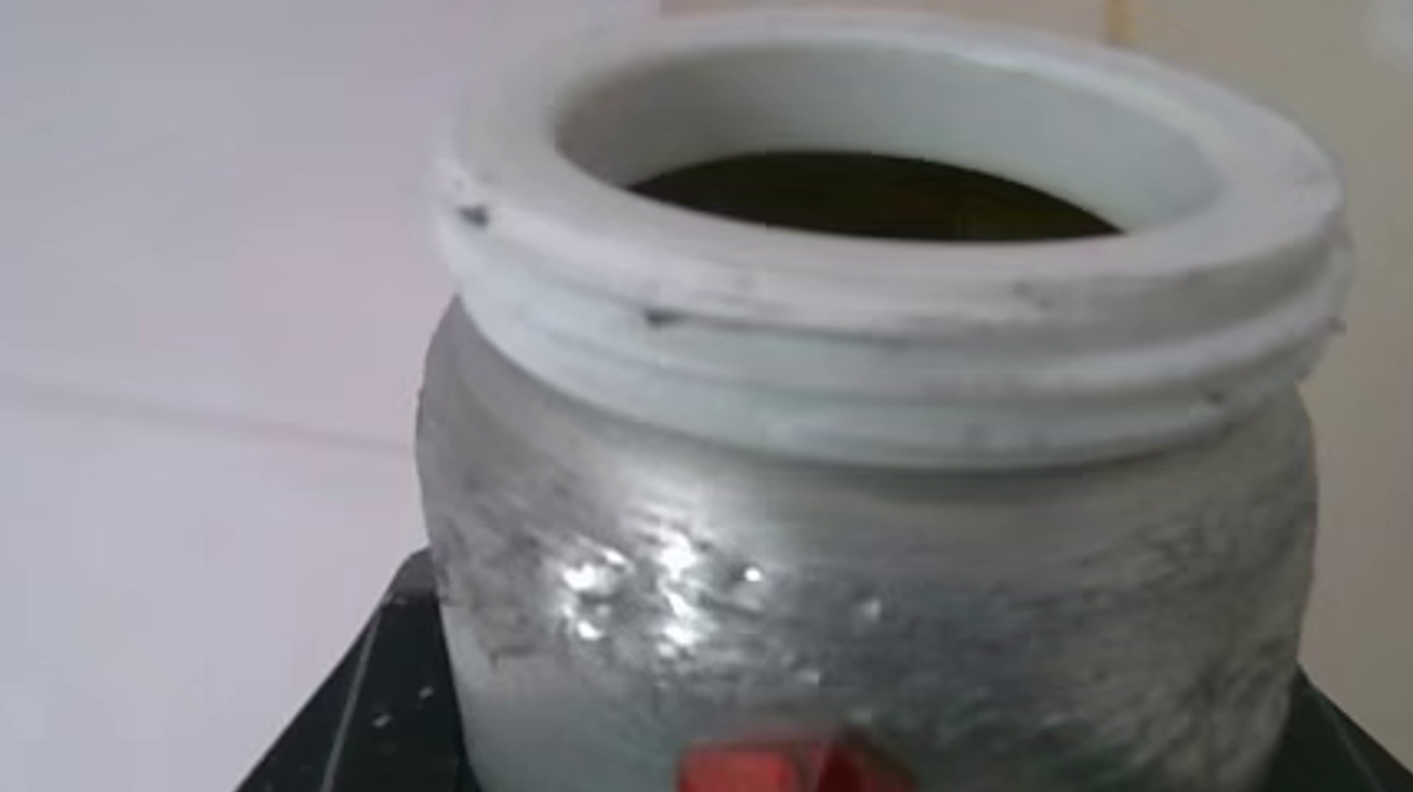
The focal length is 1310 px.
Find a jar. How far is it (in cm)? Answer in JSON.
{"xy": [876, 532], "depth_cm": 5.2}
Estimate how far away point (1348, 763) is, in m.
0.068
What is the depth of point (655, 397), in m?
0.053
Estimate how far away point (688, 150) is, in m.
0.067
